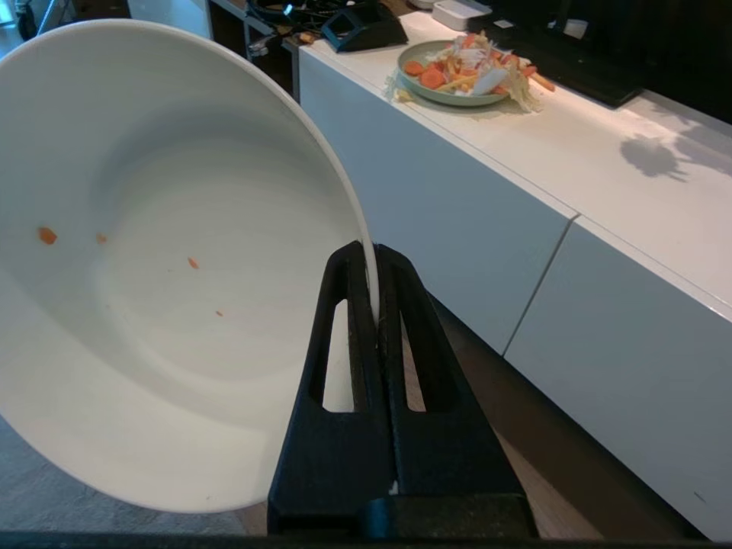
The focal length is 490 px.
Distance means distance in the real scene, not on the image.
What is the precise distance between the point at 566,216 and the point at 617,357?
7.52 inches

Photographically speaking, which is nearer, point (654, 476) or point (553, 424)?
point (654, 476)

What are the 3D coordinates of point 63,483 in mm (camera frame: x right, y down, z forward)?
(-467, 323, 725)

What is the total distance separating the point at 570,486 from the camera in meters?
0.796

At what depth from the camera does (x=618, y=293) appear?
0.598 meters

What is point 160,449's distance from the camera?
0.537 feet

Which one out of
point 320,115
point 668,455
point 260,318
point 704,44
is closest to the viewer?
point 260,318

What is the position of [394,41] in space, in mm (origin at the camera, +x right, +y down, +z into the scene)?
(48, -405, 867)

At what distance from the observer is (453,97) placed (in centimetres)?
73.2

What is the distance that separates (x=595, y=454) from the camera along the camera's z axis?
0.839 meters

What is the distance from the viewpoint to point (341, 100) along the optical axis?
0.881m

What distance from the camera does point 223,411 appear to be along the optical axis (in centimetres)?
17.7

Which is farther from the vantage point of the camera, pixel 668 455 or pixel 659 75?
pixel 659 75

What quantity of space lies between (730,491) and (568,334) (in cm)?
23.8

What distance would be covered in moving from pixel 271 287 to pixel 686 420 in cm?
60.3

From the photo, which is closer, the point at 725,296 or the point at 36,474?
the point at 725,296

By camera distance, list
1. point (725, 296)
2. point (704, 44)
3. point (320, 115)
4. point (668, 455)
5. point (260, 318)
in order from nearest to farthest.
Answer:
point (260, 318) < point (725, 296) < point (668, 455) < point (704, 44) < point (320, 115)

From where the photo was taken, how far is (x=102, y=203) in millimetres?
163

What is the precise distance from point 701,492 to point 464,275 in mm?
408

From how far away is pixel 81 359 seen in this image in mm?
167

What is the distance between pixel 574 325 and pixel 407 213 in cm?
33.7

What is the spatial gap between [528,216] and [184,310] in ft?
1.838

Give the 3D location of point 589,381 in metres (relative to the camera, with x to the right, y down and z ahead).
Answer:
(0.303, 0.146, 0.694)
